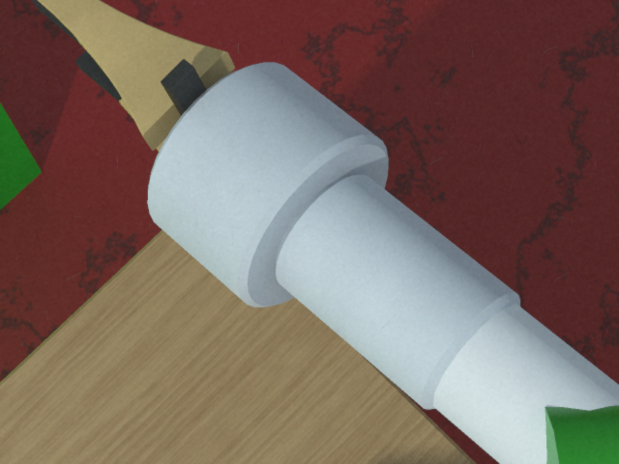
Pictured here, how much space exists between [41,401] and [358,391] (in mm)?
160

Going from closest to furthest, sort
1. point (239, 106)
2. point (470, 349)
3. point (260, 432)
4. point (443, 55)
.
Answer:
point (470, 349), point (239, 106), point (260, 432), point (443, 55)

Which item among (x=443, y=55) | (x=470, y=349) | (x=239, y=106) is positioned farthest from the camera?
(x=443, y=55)

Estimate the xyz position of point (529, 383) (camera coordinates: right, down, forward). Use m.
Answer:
(0.070, 0.048, 0.429)

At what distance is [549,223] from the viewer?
1.48 metres

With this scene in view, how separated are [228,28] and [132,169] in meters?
0.20

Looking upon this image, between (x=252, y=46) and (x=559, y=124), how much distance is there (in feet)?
1.17

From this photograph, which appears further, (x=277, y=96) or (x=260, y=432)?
(x=260, y=432)

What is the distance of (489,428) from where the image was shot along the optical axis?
0.43 m

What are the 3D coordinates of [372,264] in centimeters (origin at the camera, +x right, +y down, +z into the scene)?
(2.1, 1.1, 45.2)

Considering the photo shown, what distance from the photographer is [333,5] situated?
5.057 ft

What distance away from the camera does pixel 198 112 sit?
1.552 feet

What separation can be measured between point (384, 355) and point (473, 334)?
0.03 m

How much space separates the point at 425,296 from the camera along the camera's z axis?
1.457 feet

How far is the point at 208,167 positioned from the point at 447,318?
99 mm

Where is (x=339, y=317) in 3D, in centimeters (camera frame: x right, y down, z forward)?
(1.0, 2.9, 46.1)

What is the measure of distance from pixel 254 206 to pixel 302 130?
0.104 ft

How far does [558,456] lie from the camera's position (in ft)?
1.33

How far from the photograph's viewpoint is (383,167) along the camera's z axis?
49.9 centimetres

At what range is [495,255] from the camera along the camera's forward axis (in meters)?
1.47

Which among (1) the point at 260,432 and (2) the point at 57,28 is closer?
(1) the point at 260,432

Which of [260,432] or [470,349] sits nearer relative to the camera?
[470,349]

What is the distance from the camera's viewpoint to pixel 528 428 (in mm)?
426
